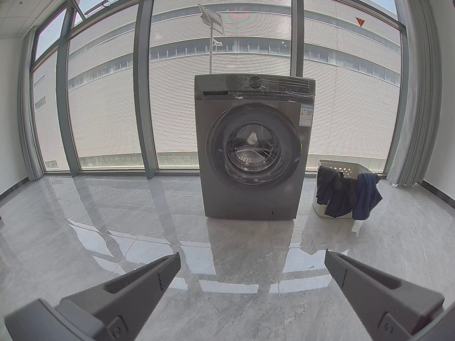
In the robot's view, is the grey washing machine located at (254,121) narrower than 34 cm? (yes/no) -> No
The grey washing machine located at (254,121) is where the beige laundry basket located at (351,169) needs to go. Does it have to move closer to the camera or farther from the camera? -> closer
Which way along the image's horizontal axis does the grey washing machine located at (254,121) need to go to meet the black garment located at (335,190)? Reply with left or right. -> right
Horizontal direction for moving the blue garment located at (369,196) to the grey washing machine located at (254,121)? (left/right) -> left
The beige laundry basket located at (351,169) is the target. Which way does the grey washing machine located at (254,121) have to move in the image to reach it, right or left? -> right
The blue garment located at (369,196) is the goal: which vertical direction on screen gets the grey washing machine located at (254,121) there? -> down
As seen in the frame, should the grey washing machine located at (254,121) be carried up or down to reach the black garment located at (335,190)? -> down
